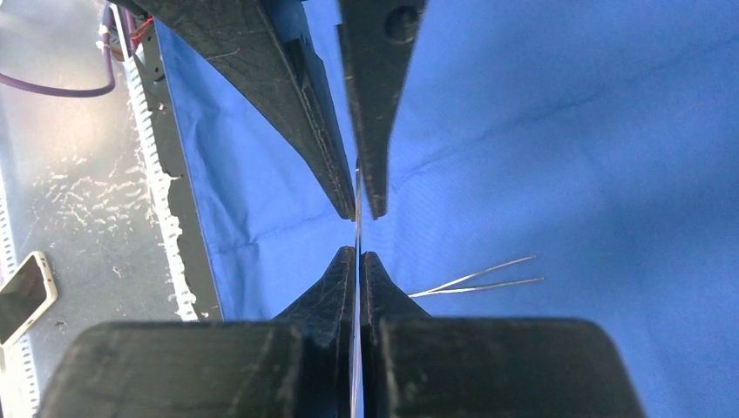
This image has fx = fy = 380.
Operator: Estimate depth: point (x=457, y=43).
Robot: The distance between the lens and point (x=457, y=43) is 28.0 cm.
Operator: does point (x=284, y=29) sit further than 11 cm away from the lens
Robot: no
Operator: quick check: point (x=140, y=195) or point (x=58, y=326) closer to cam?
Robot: From the camera's viewpoint, the closer of point (x=140, y=195) and point (x=58, y=326) is point (x=140, y=195).
